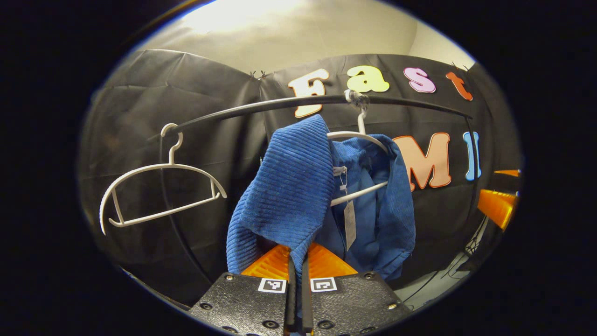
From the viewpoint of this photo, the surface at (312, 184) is 0.12 meters away.
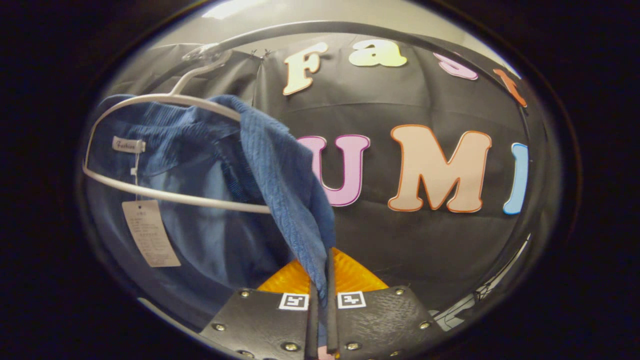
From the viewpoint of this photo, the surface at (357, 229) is 0.53 meters away.
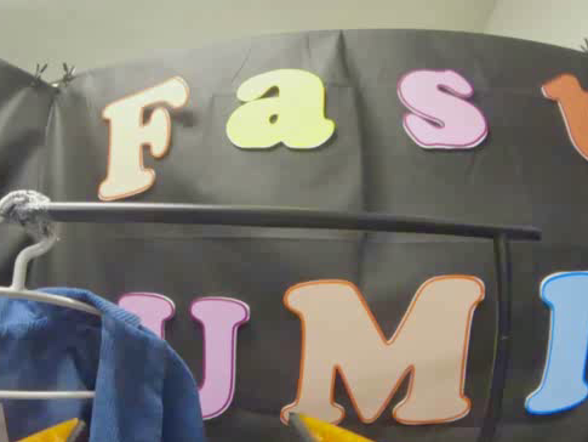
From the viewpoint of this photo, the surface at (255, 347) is 0.67 meters away.
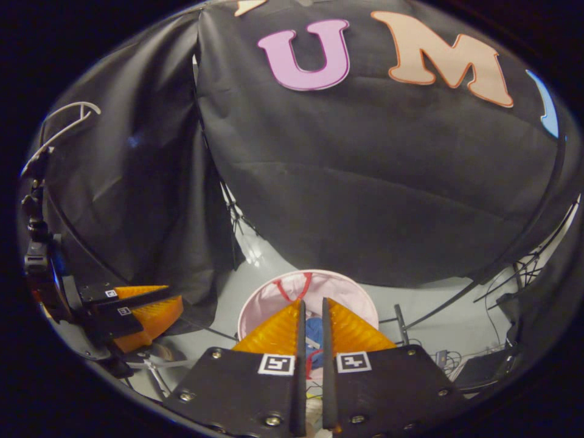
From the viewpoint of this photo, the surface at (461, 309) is 0.54 meters away.
